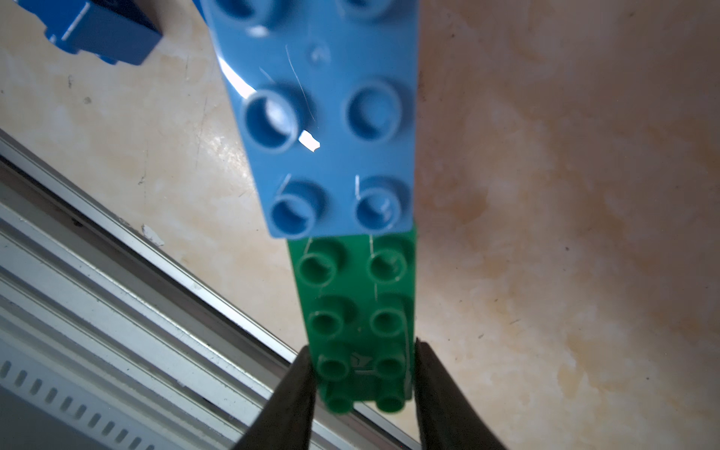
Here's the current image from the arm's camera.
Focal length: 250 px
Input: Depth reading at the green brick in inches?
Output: It's 2.9 inches away.
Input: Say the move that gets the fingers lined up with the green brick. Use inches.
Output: Shift it 0.1 inches to the left and 1.7 inches up.
